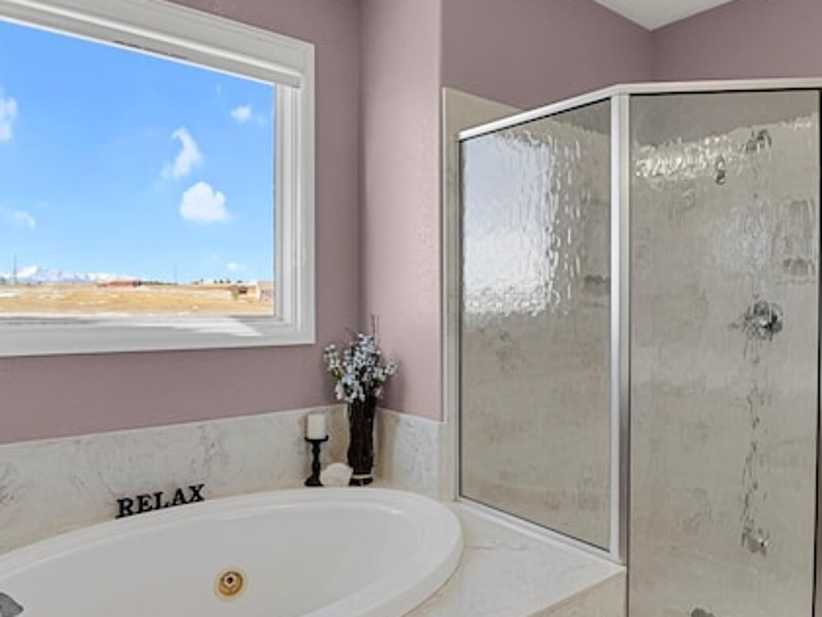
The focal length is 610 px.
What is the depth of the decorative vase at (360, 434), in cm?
228.9
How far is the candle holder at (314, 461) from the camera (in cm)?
227.5
